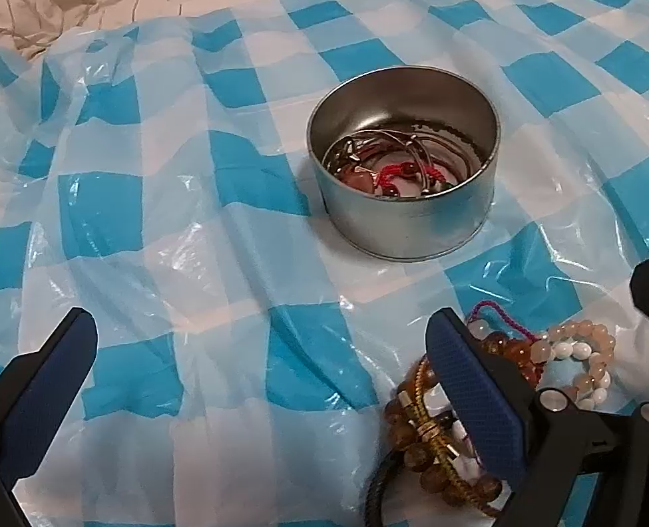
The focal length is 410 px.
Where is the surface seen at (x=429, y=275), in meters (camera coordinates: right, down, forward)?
(0.049, 0.007, 0.189)

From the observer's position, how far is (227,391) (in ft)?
0.535

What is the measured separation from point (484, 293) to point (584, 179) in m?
0.086

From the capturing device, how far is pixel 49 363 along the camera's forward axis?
7.2cm

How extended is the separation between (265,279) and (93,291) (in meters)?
0.095

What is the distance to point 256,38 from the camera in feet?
1.028

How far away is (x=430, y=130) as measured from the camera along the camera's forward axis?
22.3 cm

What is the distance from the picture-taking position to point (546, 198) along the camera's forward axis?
18.7 centimetres

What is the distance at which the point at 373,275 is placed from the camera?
19.4cm

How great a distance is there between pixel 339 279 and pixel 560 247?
0.109m

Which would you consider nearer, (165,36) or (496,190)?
(496,190)

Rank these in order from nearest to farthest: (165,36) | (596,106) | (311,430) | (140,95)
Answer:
(311,430)
(596,106)
(140,95)
(165,36)

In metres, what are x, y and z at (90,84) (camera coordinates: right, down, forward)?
(-0.173, -0.131, 0.250)

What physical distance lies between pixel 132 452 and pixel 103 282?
3.62 inches

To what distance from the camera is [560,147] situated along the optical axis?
194 mm

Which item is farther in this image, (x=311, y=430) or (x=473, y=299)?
(x=473, y=299)

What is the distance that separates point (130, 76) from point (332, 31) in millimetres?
175

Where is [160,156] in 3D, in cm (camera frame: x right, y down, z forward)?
(-9.5, -6.1, 22.0)

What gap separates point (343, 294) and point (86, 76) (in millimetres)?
250

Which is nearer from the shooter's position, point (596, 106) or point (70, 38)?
point (596, 106)

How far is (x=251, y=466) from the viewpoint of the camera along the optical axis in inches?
5.14

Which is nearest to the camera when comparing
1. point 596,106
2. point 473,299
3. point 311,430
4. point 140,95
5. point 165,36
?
point 311,430

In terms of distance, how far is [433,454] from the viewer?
129mm
